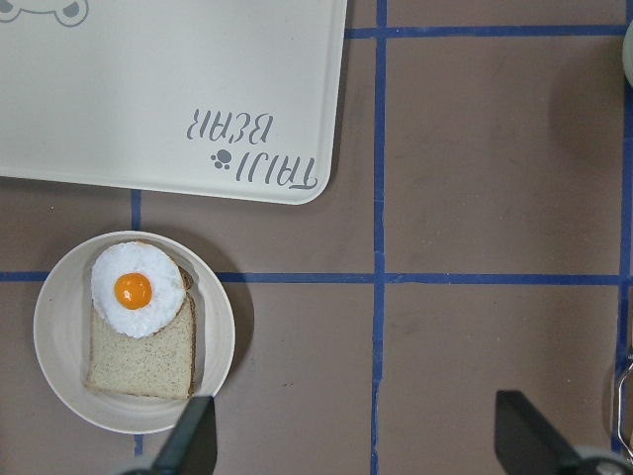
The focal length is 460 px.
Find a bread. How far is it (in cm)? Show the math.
Position in the image: (152, 365)
Opposite edges: (90, 340), (193, 347)
Apparent size = sqrt((193 - 90)**2 + (347 - 340)**2) = 103 px
True size ~ 10.4 cm
Distance = focal length * true size / apparent size = 460 * 10.4 / 103 = 46.4 cm
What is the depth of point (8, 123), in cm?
46.4
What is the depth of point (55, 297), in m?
0.455
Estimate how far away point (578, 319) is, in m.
0.448
